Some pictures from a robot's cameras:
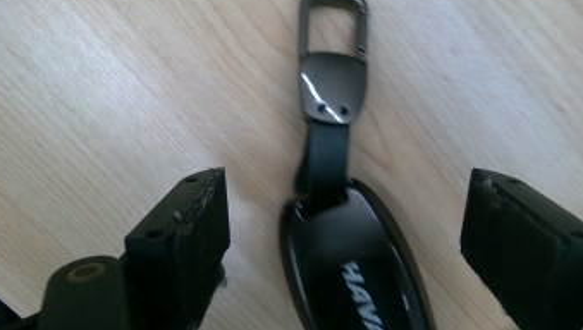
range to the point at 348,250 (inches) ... 4.4
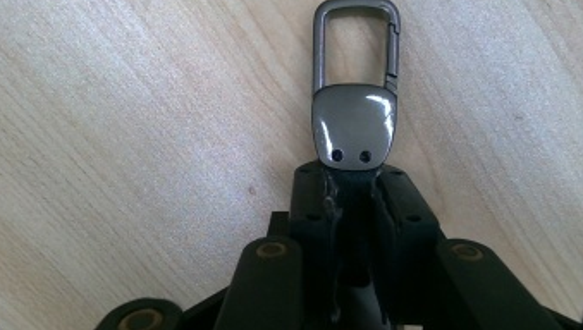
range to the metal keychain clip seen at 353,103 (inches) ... 3.2
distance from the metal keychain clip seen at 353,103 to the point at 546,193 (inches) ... 2.7
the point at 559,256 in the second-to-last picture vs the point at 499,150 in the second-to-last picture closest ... point at 559,256 in the second-to-last picture
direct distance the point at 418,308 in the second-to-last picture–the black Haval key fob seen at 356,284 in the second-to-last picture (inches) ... 0.9
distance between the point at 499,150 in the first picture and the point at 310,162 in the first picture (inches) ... 2.6
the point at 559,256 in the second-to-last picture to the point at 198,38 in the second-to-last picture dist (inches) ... 4.5
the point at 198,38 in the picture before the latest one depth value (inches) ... 4.9
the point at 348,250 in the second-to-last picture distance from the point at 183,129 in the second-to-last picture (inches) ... 2.6
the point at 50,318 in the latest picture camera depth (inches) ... 4.8
